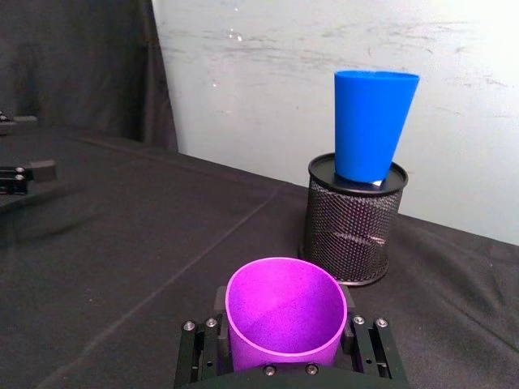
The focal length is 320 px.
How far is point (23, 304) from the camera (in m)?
0.263
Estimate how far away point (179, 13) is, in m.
0.807
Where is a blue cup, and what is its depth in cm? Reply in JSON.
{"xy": [374, 100], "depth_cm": 22.4}
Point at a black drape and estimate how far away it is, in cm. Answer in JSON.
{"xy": [82, 64], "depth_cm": 72.1}
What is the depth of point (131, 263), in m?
0.310
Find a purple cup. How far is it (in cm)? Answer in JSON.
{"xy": [285, 305], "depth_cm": 16.5}
